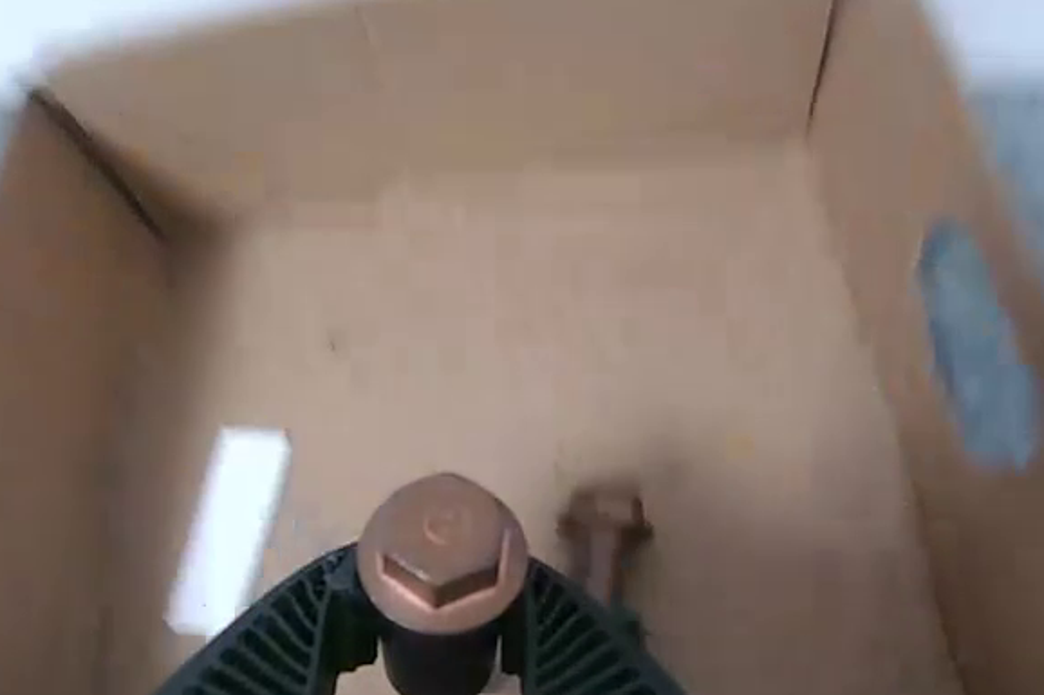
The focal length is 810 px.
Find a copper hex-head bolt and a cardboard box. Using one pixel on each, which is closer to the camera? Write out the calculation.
Copper hex-head bolt: at (604, 524), depth ~ 17.4 cm
Cardboard box: at (531, 248), depth ~ 22.5 cm
Depths: 17.4 < 22.5
Closer: copper hex-head bolt
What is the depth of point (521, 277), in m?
0.221
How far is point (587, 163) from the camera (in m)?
0.216
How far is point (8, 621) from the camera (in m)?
0.164
